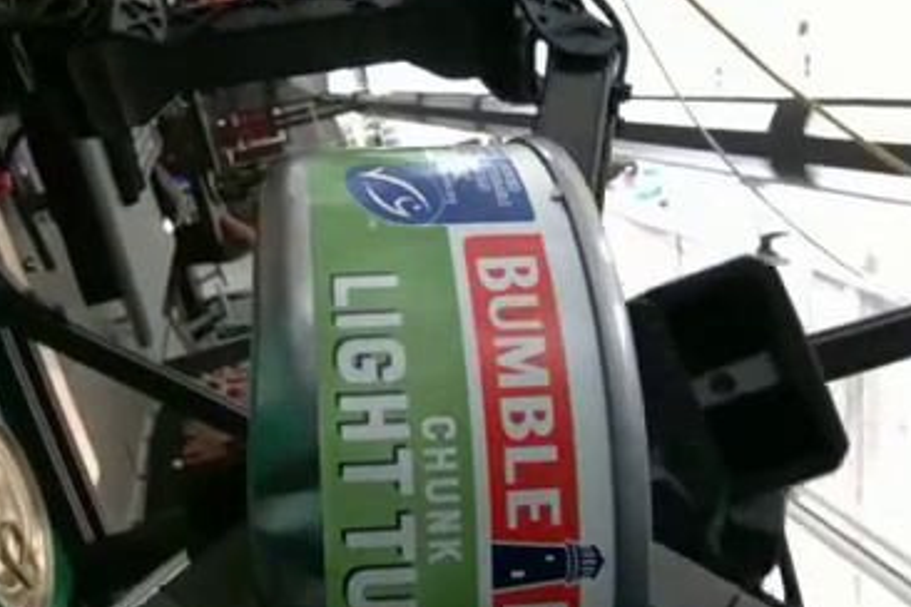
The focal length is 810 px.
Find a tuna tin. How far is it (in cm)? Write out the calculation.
Location: (431, 461)
Edges: (250, 487), (642, 463)
Span in pixels = √((642 − 250)² + (487 − 463)²) = 393 px
Actual span ≈ 3.5 cm
Distance = focal length × actual span ÷ span in pixels = 810 × 3.5 ÷ 393 = 7.2 cm
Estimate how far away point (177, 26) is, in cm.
50.0
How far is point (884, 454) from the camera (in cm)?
298.5
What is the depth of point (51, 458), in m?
0.581
